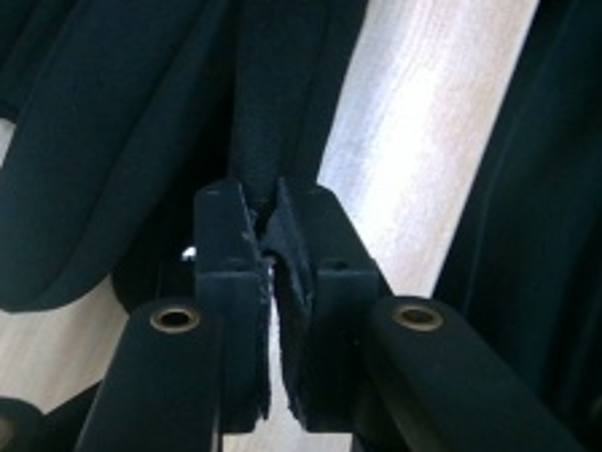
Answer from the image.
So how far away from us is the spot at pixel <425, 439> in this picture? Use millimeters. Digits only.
62
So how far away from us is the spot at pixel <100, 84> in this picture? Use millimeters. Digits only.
110
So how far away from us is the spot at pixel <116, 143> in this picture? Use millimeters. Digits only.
114
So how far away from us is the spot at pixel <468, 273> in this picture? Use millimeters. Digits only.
204
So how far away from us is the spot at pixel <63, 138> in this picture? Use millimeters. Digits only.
109
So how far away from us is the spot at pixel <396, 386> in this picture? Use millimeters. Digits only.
69
